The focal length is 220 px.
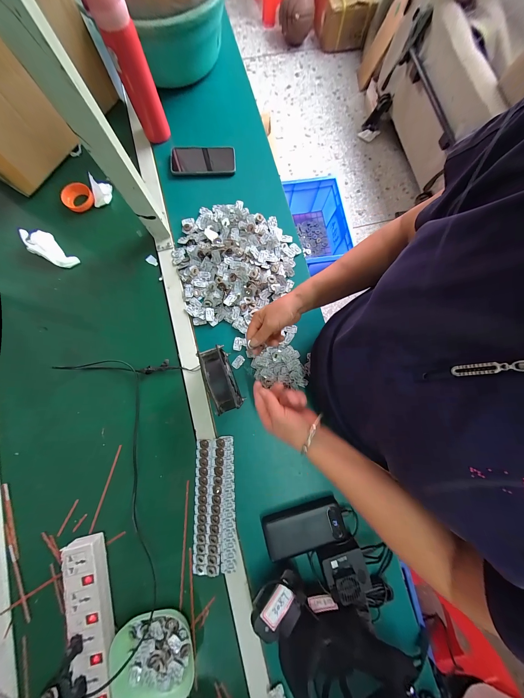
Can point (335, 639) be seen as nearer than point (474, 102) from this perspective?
Yes

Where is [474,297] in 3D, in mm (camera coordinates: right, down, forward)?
(162, -40, 170)

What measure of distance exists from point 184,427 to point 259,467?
18.2 cm

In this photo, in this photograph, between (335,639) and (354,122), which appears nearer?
(335,639)

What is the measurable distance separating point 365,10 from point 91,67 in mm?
1660

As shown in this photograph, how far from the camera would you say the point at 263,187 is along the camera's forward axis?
30.25 inches

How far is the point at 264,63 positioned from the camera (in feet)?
4.758

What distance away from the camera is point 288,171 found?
141.5 centimetres

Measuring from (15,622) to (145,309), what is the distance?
668 mm

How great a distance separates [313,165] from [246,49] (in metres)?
0.865

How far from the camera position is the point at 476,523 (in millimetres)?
163

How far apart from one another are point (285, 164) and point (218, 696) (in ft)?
6.853

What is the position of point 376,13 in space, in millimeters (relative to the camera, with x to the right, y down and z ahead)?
(642, -1888, 1248)

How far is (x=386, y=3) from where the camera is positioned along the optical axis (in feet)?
3.975

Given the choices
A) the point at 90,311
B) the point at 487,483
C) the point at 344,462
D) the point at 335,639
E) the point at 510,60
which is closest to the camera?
the point at 487,483

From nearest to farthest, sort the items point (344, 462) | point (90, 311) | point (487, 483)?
point (487, 483) < point (344, 462) < point (90, 311)

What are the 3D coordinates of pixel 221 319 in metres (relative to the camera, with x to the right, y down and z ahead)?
(-0.093, -0.067, 0.506)

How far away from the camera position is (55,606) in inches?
16.29

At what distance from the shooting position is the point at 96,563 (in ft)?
1.339

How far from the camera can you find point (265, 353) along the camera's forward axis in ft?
1.613

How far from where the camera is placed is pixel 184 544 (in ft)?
1.452

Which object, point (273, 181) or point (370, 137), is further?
point (370, 137)

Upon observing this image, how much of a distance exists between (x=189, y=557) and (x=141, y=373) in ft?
1.254
